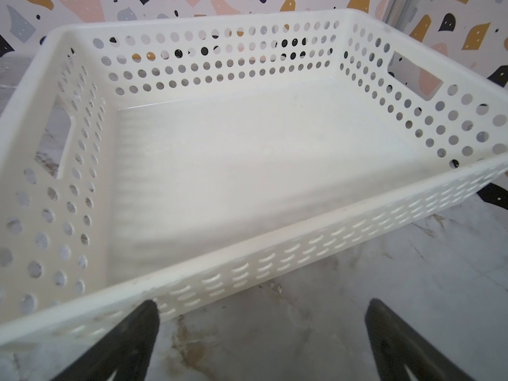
How far does the hand need to go straight ahead to be even with the white basket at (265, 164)? [inches] Leave out the unit.
5.7
up or down in the cam view to aim at the white basket
up
